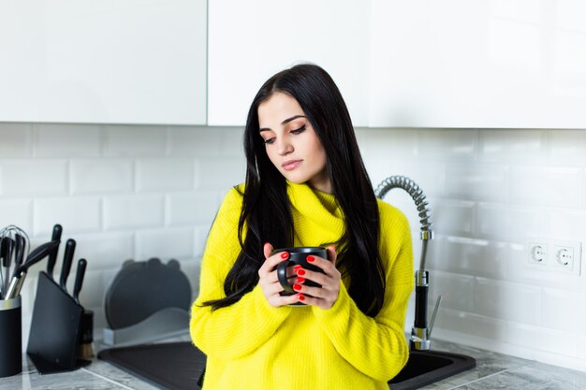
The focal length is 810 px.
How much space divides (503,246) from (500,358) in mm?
264

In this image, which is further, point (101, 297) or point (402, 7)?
point (101, 297)

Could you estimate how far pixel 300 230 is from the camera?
1.46m

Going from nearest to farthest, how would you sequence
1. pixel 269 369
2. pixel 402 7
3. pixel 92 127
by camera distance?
pixel 269 369 < pixel 402 7 < pixel 92 127

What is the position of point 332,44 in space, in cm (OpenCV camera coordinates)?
(9, -34, 181)

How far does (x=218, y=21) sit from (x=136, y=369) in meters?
0.81

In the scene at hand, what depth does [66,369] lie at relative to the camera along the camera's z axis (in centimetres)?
178

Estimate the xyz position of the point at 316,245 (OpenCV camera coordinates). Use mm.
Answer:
(43, 90, 1447)

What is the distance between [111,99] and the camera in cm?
170

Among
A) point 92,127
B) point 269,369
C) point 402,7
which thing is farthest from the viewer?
point 92,127

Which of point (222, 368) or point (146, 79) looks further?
point (146, 79)

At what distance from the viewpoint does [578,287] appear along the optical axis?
1795 millimetres

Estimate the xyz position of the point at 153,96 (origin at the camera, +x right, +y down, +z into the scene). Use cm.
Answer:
(-30, -22, 178)

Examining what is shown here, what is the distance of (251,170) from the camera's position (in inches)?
59.2

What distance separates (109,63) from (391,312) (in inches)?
30.6

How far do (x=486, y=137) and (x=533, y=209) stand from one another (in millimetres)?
214

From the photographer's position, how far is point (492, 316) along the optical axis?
197 cm

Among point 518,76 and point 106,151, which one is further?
point 106,151

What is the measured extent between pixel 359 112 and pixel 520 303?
23.4 inches

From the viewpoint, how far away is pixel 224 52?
188cm

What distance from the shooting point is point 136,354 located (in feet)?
6.30

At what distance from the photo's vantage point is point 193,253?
2.31 metres

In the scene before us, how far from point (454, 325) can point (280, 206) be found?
2.61 feet
